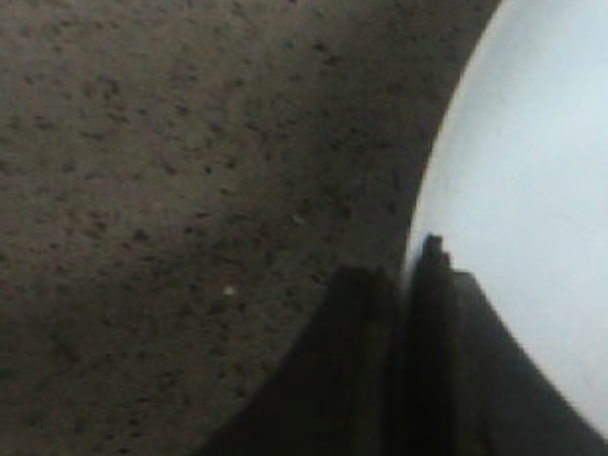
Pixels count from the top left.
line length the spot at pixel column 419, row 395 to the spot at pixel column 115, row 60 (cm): 12.6
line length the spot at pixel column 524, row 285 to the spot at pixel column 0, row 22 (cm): 12.4
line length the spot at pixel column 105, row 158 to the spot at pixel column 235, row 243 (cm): 3.2
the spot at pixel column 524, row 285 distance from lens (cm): 15.8
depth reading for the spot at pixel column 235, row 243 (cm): 20.9
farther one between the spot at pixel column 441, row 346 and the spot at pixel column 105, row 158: spot at pixel column 105, row 158
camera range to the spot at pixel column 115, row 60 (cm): 21.2
